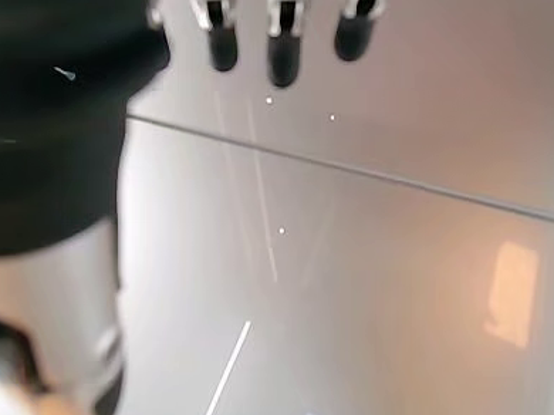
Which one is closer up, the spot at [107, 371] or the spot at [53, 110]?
The spot at [53, 110] is the nearer one.
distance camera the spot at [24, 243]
About 0.073 meters.
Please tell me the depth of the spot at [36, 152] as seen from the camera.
About 0.065 meters from the camera.
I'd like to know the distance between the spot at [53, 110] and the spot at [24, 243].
0.025 meters or so.
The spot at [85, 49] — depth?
Depth: 0.061 meters.
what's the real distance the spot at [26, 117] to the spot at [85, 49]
About 0.013 meters apart.
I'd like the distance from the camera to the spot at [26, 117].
Estimated at 0.061 meters.
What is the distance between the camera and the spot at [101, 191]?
0.077 meters, roughly.
